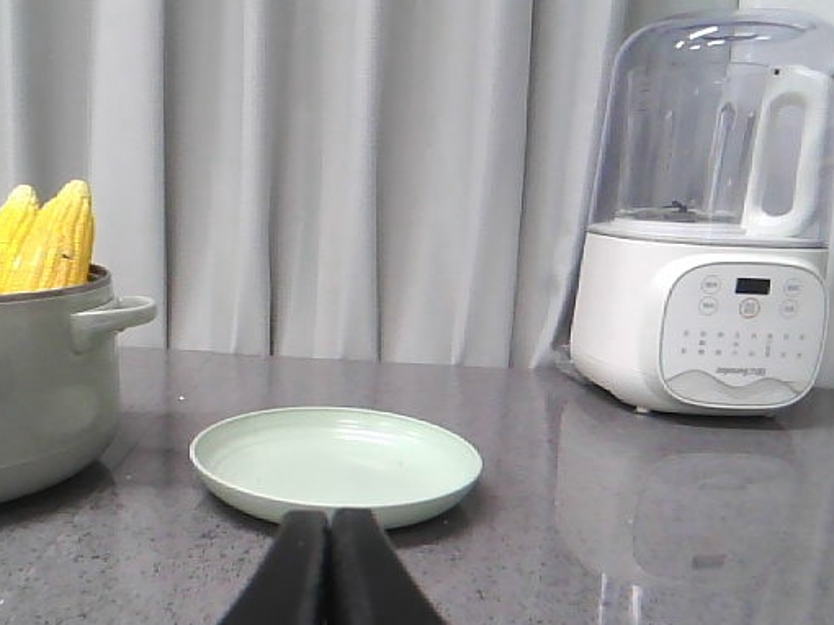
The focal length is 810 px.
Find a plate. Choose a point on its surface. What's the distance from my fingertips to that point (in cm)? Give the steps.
Where the fingertips would meet: pixel (331, 570), depth ≈ 12.0 cm
Plate: pixel (272, 462), depth ≈ 57.3 cm
Ahead = object depth − fingertip depth = 57.3 − 12.0 = 45.3 cm
Right of the fingertips ≈ -4.2 cm
Down from the fingertips ≈ 3.7 cm
Straight-line distance = √(ahead² + right² + down²) = √(45.3² + (-4.2)² + 3.7²) = 45.6 cm
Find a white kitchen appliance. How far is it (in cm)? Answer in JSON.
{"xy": [700, 311], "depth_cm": 71.5}
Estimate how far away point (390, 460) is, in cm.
58.5
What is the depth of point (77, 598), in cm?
40.4
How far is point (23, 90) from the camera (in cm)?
88.2
